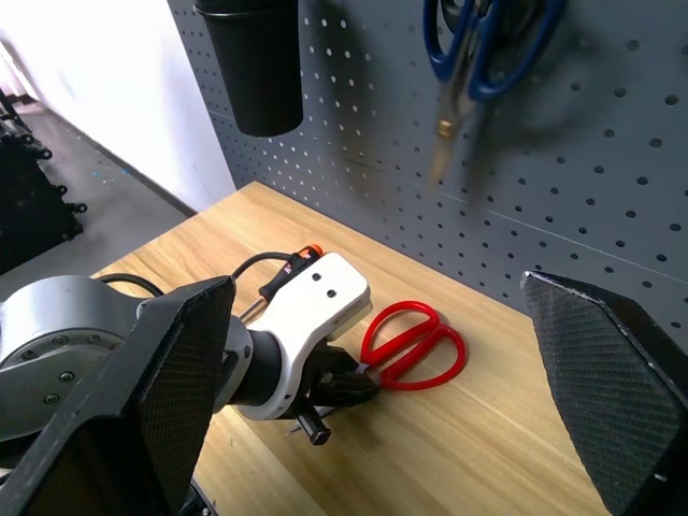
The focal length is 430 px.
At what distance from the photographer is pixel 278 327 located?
279 mm

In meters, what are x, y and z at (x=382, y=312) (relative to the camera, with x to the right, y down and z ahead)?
(0.044, 0.054, 0.421)

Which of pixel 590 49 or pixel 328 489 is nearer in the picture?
pixel 590 49

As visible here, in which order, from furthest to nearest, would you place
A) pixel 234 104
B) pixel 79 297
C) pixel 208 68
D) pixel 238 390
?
1. pixel 208 68
2. pixel 234 104
3. pixel 238 390
4. pixel 79 297

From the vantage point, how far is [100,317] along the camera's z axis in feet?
0.640

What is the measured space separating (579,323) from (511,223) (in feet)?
1.006

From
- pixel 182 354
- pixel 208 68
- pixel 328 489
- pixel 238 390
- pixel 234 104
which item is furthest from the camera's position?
pixel 208 68

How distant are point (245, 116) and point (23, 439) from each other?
0.287m

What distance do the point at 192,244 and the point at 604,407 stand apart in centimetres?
57.2

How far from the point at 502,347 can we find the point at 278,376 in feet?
0.704

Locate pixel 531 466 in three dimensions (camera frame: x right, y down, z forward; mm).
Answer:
(138, 148, 297)

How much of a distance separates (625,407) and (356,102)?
38.8cm

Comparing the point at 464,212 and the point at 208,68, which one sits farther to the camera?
the point at 208,68

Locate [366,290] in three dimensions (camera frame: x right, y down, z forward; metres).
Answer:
(0.019, 0.022, 0.282)

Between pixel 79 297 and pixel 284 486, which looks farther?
pixel 284 486

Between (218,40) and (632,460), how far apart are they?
0.363 metres

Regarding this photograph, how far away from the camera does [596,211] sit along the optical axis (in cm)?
30.2

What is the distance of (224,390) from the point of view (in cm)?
23.7

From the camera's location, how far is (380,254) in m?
0.503

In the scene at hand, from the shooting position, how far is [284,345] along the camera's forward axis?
0.271 meters

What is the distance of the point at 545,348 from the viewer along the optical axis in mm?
94

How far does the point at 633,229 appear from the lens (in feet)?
0.951

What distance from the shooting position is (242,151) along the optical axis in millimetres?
675
